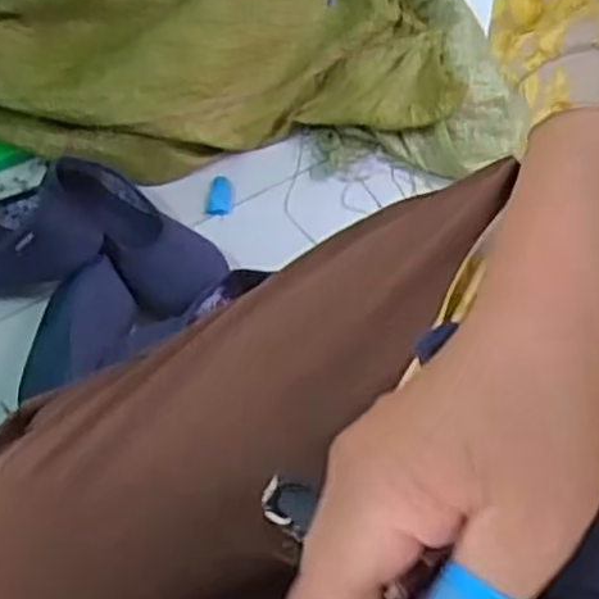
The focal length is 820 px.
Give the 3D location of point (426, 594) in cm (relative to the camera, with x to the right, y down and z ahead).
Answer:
(3.4, 7.8, 22.2)

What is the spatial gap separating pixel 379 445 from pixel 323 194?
0.77 meters

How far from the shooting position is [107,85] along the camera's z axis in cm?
92.2

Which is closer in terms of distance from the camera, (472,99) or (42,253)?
(42,253)

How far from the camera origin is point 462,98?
3.108ft

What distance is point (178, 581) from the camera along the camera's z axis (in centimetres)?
34.8

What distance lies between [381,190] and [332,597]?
80.0 centimetres

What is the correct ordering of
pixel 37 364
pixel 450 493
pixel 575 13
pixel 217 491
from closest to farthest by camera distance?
pixel 450 493, pixel 575 13, pixel 217 491, pixel 37 364

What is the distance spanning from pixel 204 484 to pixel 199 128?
2.200 ft

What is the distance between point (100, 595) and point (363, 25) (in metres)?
0.82

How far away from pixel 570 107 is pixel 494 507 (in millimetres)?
139

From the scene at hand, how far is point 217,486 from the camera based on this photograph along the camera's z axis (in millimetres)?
339

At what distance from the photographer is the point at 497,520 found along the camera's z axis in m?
0.21

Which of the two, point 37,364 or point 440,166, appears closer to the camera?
point 37,364

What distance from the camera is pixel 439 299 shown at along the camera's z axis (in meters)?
0.35

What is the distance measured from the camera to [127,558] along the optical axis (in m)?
0.34

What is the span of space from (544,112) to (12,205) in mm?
746

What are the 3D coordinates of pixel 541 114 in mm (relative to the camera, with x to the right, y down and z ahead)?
(85, -65, 281)

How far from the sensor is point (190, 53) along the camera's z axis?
93.0cm

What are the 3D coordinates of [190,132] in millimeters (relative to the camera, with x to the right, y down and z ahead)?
(-127, -195, 944)

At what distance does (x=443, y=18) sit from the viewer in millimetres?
1070

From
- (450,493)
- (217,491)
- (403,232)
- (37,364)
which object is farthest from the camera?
(37,364)

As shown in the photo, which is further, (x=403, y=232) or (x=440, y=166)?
(x=440, y=166)
